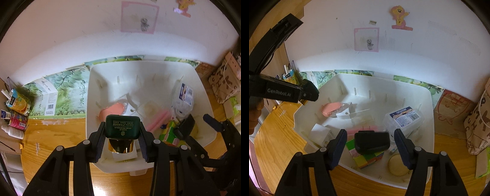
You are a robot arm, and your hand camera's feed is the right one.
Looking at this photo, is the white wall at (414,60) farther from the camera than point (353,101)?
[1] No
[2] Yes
1
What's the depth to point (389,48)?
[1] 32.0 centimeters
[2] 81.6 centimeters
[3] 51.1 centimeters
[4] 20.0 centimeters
4
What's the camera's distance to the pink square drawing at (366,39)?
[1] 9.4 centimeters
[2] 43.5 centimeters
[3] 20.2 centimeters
3
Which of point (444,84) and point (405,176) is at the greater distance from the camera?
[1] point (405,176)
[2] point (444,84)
2
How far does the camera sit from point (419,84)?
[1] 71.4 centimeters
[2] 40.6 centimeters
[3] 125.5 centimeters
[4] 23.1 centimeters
4
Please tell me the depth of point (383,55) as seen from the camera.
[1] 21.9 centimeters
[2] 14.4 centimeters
1
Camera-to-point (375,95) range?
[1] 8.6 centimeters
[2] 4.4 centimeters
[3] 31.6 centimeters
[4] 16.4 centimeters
3
